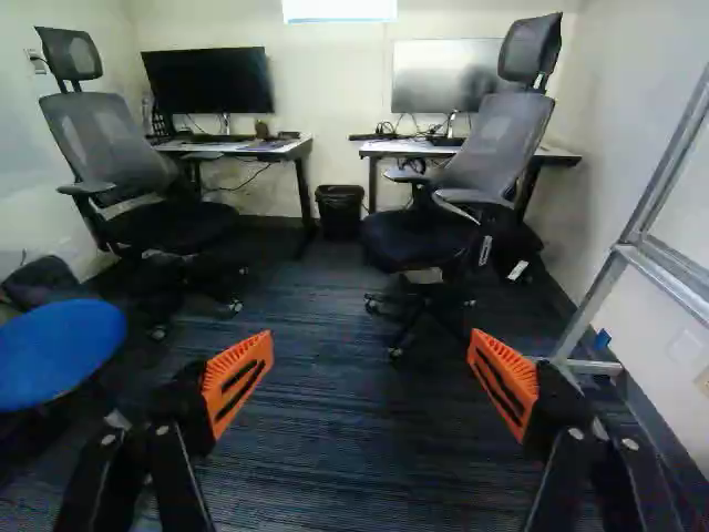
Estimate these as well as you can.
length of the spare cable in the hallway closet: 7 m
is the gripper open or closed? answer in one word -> open
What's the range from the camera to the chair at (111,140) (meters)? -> The depth is 1.19 m.
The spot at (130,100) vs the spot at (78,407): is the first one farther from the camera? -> Yes
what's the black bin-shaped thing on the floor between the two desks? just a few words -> a small trash can
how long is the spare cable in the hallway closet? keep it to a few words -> 7 m long
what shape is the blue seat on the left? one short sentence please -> it's round.
